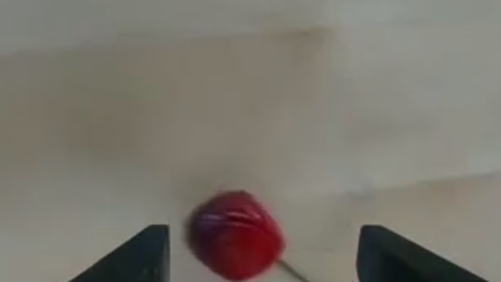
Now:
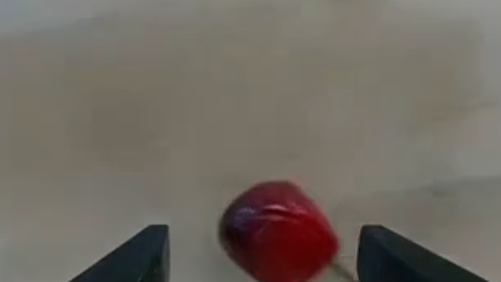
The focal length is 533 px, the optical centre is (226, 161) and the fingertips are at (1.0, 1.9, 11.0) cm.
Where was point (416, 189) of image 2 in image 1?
[339, 193]
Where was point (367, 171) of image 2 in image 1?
[302, 178]
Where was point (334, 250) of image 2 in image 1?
[281, 248]
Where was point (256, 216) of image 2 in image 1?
[221, 222]
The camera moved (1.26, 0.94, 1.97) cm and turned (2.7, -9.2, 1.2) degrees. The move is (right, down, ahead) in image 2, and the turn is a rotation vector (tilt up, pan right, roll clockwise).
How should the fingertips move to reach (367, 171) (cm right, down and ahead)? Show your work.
In image 1: (302, 178)
Lens distortion: small
Without the rotation = (302, 178) rotated by (-2.7, 9.2, -1.2) degrees = (393, 202)
Disparity in y = 202 − 171 = 31 px
Pixels from centre = 202 − 161 = 41 px
Depth = (focal length × move down − pixels from centre × move ahead) / disparity = (533 × 0.94 − 41 × 1.97) / 31 = (501.02 − 80.77) / 31 = 420.25 / 31 = 13.6 cm
Right of the camera = (x − centre x) × depth / focal length = (367 − 226) × 13.6 / 533 = 3.6 cm
Down from the camera = (y − centre y) × depth / focal length = (171 − 161) × 13.6 / 533 = 0.3 cm
From the fingertips = (right, down, depth) − fingertips = (3.6, 0.3, 13.6) − (1.0, 1.9, 11.0) = (2.6, -1.6, 2.6) cm
Would the fingertips close on that exact spot? no
